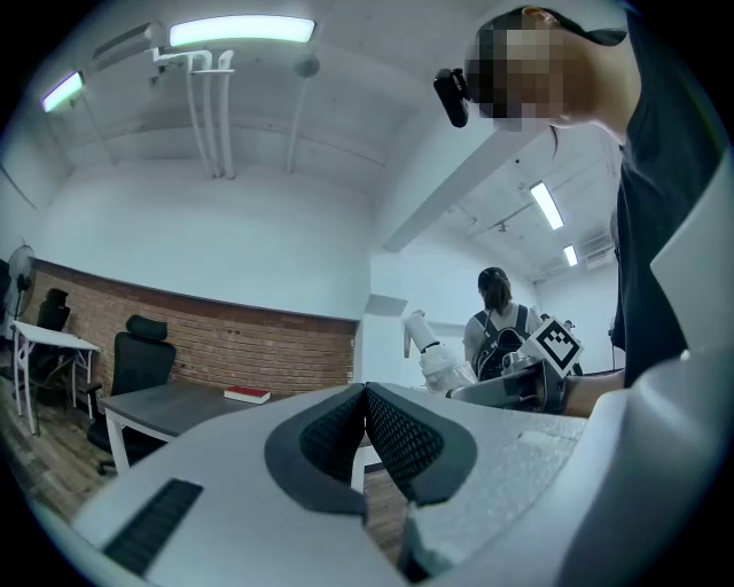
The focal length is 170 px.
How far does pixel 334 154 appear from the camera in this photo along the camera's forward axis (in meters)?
1.743

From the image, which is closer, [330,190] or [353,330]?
[353,330]

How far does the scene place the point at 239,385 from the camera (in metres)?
1.173

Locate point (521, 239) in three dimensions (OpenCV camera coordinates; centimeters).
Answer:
(335.0, -119.4, 294.8)

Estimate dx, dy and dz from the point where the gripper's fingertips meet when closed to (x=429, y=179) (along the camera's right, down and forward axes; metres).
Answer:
(0.486, -0.962, 1.076)

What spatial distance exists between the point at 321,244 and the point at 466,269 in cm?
236.3

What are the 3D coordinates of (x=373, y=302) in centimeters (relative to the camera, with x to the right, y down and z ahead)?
(5.8, 7.8, 161.2)

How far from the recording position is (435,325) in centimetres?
208.7

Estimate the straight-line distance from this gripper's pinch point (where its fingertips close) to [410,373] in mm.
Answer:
1952

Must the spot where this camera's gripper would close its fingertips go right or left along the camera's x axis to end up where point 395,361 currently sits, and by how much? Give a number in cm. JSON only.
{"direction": "right", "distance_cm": 26.4}

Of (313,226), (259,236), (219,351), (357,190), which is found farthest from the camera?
(357,190)

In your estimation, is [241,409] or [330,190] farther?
[330,190]

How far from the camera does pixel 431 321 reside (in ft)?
6.624

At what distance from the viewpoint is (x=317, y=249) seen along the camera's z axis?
1.709m

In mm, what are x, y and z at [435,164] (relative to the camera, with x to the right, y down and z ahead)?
(534, -1016, 1124)

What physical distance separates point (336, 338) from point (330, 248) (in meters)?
0.937

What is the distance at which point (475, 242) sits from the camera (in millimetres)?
3195

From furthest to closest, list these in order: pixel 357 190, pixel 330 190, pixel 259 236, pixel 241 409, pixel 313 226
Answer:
pixel 357 190
pixel 330 190
pixel 313 226
pixel 259 236
pixel 241 409

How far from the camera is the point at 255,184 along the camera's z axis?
164.6 cm

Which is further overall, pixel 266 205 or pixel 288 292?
pixel 266 205

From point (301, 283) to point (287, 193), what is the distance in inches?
46.22

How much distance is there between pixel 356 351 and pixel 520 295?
14.664ft

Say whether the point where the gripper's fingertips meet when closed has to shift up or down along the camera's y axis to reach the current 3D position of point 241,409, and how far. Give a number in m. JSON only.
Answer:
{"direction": "down", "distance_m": 0.611}

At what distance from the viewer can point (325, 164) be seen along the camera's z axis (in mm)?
1863

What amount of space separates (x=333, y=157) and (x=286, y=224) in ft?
3.421

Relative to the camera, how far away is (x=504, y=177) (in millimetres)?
1798

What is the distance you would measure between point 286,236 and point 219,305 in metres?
0.916
